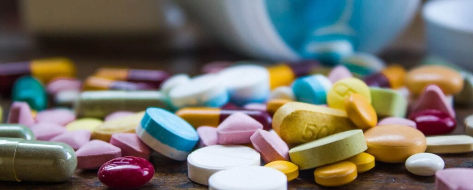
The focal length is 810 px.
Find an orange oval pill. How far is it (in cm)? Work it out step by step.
Position in the image: (394, 143)
Edge pixels: (366, 143), (426, 143)
Apparent size = 426 - 366 = 60 px
Real size ≈ 1.1 cm
Depth = focal length × real size / apparent size = 810 × 1.1 / 60 = 14.9 cm
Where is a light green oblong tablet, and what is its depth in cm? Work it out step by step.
Position in the image: (329, 149)
Edge pixels: (291, 159), (363, 139)
Apparent size = √((363 - 291)² + (159 - 139)²) = 75 px
Real size ≈ 1.4 cm
Depth = focal length × real size / apparent size = 810 × 1.4 / 75 = 15.1 cm
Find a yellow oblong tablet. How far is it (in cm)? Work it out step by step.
Position in the image: (308, 122)
Edge pixels: (272, 122), (351, 121)
Apparent size = √((351 - 272)² + (122 - 121)²) = 79 px
Real size ≈ 1.5 cm
Depth = focal length × real size / apparent size = 810 × 1.5 / 79 = 15.4 cm
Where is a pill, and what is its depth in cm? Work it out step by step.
Position in the image: (118, 101)
Edge pixels: (74, 106), (166, 99)
Apparent size = √((166 - 74)² + (106 - 99)²) = 92 px
Real size ≈ 2.1 cm
Depth = focal length × real size / apparent size = 810 × 2.1 / 92 = 18.5 cm
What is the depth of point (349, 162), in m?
0.150
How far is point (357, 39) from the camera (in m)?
0.250
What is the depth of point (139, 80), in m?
0.212
